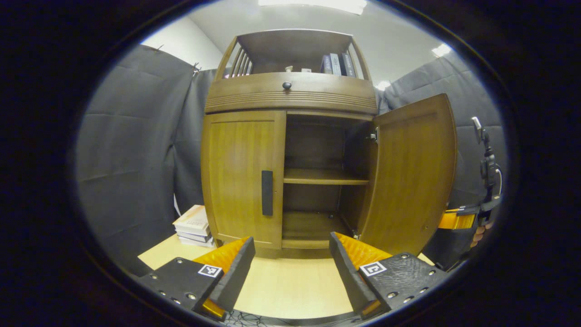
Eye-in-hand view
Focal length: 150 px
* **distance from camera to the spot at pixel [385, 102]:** 108.0 cm
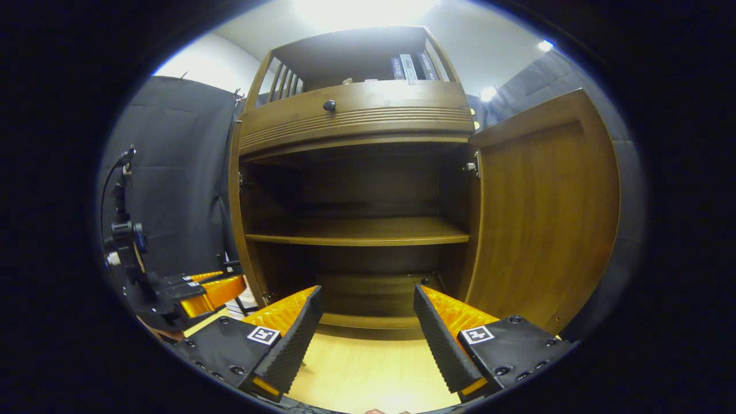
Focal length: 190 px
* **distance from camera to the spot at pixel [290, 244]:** 65.5 cm
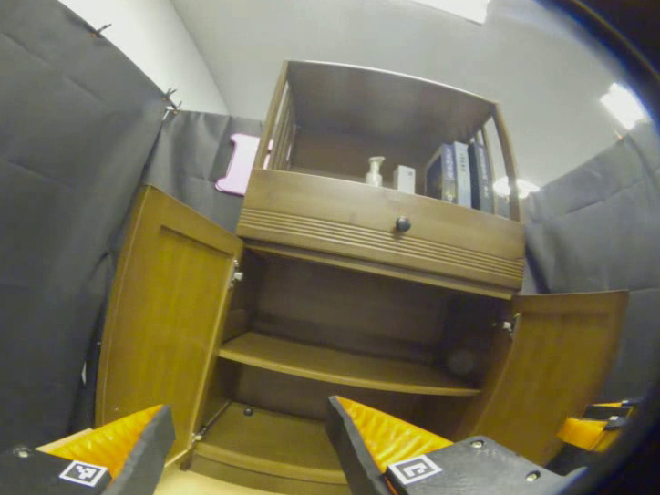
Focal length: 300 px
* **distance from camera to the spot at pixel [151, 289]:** 26.1 cm
